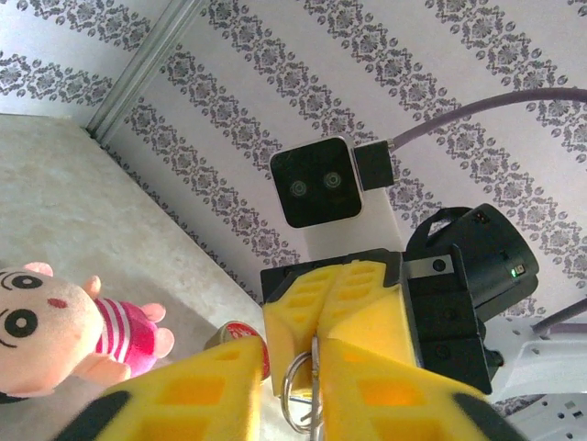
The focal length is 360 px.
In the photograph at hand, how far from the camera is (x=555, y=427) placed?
382 millimetres

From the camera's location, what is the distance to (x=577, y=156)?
59.1 centimetres

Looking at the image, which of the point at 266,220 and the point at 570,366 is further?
the point at 266,220

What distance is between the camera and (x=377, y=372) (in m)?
0.072

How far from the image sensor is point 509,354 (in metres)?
0.280

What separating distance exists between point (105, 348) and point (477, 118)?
0.640 metres

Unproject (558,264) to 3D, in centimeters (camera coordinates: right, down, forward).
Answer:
(48.1, 7.2, 63.3)

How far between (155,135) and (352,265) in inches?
27.37

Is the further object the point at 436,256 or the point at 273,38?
the point at 273,38

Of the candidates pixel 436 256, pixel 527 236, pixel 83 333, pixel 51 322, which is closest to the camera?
pixel 436 256

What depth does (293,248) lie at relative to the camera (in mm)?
735

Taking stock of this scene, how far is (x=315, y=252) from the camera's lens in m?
0.195

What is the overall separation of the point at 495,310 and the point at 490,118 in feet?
1.561

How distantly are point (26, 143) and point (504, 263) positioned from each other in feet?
2.115

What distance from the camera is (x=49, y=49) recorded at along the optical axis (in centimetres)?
53.7

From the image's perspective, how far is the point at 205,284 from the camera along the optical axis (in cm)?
62.7

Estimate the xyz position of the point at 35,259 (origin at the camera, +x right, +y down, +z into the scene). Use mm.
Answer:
(-298, 43, 423)

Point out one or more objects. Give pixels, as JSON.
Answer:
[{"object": "metal ring", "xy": [294, 393]}]
